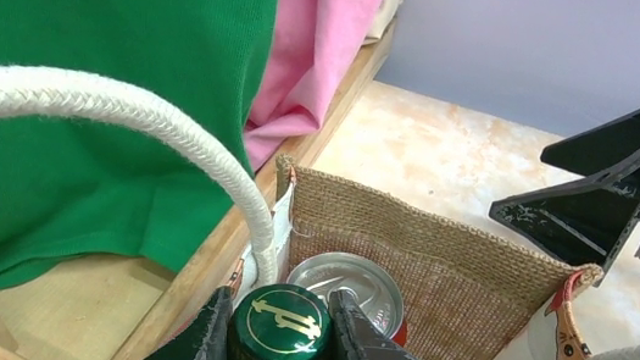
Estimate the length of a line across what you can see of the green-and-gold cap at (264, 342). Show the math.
Physical size ≈ 2.2 cm
Edge pixels: (228, 342), (329, 342)
Size in the image = 329 − 228 = 101 px
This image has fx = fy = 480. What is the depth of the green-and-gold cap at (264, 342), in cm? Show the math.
Depth = focal length × physical size ÷ size in the image = 480 × 2.2 ÷ 101 = 10.5 cm
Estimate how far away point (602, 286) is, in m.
0.384
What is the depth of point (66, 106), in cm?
9.2
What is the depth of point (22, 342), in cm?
30.7
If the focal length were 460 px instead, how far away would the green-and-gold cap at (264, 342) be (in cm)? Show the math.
Depth = focal length × physical size ÷ size in the image = 460 × 2.2 ÷ 101 = 10.0 cm
